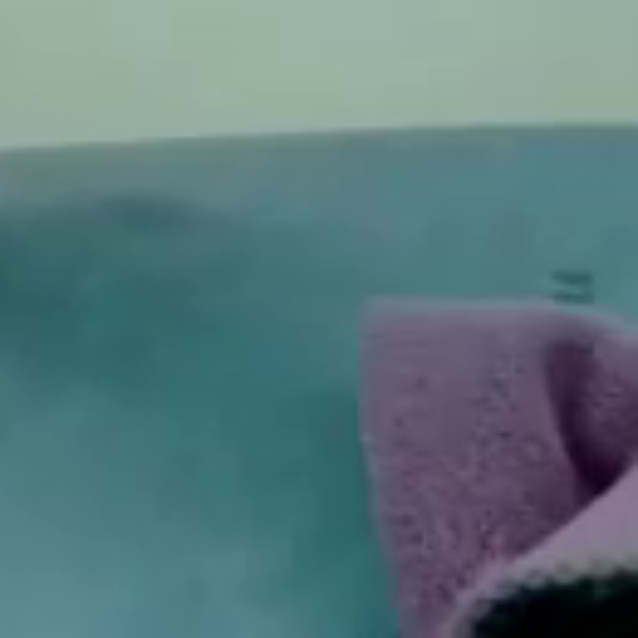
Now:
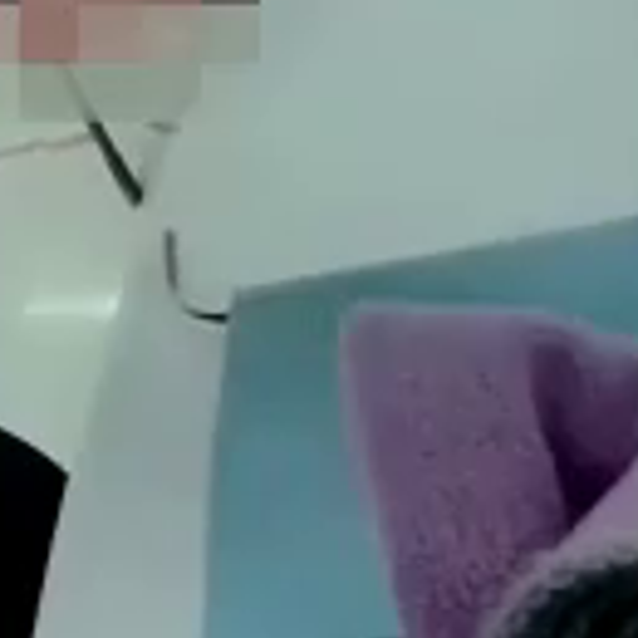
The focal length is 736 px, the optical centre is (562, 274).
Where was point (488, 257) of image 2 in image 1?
[192, 154]
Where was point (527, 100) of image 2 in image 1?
[287, 0]
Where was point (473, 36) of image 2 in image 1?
out of view
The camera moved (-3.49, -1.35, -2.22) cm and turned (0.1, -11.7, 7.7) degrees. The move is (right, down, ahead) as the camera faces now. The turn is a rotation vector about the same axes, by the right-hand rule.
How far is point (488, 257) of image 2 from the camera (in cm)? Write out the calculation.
Match in image 1: (192, 154)
Lens distortion: too large to triangulate
Estimated depth: about 19.7 cm
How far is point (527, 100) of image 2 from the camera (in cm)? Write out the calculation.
Match in image 1: (287, 0)
Lens distortion: too large to triangulate
Estimated depth: about 22.8 cm
